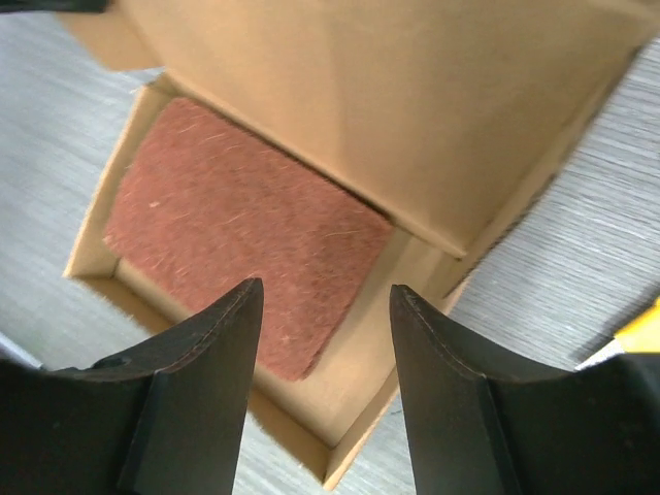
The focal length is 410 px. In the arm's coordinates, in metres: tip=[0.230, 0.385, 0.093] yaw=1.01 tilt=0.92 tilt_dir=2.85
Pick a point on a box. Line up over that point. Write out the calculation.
Box: at (305, 79)
Spot straight below the gripper: (356, 284)
Offset right in the image ~ -0.002 m
Offset up in the image ~ 0.074 m
Image right, in the arm's axes = (cos(yaw), sin(yaw)) = (cos(1.01), sin(1.01)) = (0.532, 0.847)
Image up, in the arm's axes = (-sin(yaw), cos(yaw)) = (-0.847, 0.532)
Move = offset right * image right + offset up * image up = -0.002 * (0.532, 0.847) + 0.074 * (-0.847, 0.532) = (-0.064, 0.038) m
New position = tip + move = (0.230, 0.385) + (-0.064, 0.038) = (0.166, 0.423) m
Distance to move = sqrt((-0.064)**2 + 0.038**2) = 0.074 m
Lined up before the move (within 0.02 m)? 0.074 >= 0.02, so no
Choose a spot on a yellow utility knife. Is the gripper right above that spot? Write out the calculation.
Yellow utility knife: at (637, 337)
Spot straight below the gripper: (356, 284)
Offset right in the image ~ 0.121 m
Offset up in the image ~ -0.021 m
Image right, in the arm's axes = (cos(yaw), sin(yaw)) = (cos(1.01), sin(1.01)) = (0.532, 0.847)
Image up, in the arm's axes = (-sin(yaw), cos(yaw)) = (-0.847, 0.532)
Move = offset right * image right + offset up * image up = 0.121 * (0.532, 0.847) + (-0.021) * (-0.847, 0.532) = (0.082, 0.091) m
New position = tip + move = (0.230, 0.385) + (0.082, 0.091) = (0.312, 0.476) m
Distance to move = sqrt(0.082**2 + 0.091**2) = 0.122 m
Lined up (within 0.02 m)? 0.122 >= 0.02, so no
